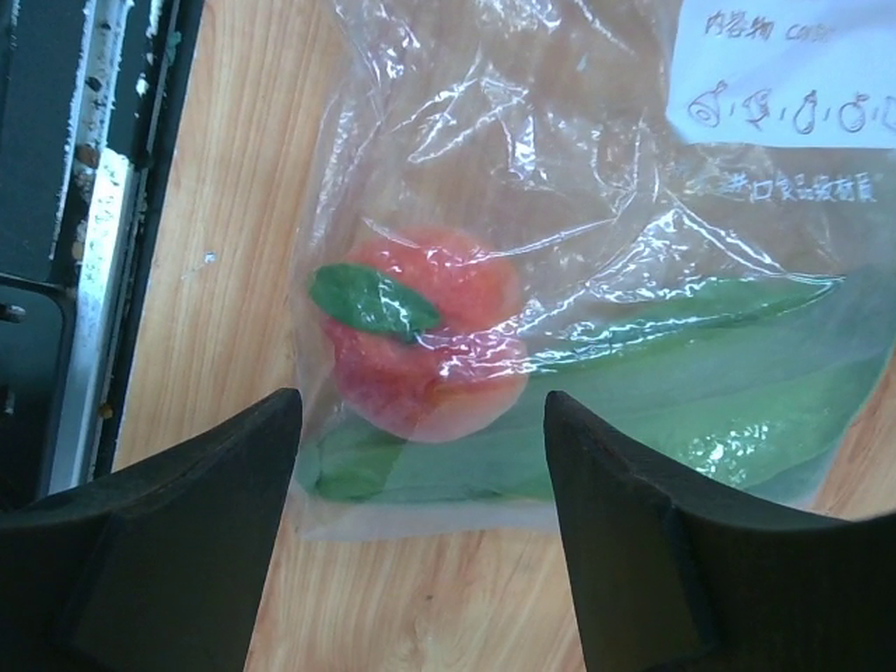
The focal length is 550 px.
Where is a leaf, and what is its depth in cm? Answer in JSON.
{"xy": [366, 300], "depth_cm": 16.1}
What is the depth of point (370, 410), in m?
0.17
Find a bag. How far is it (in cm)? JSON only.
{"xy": [674, 248], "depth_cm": 16.8}
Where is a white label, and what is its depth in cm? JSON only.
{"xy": [773, 73], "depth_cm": 14.9}
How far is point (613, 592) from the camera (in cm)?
9.0
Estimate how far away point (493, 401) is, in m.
0.17
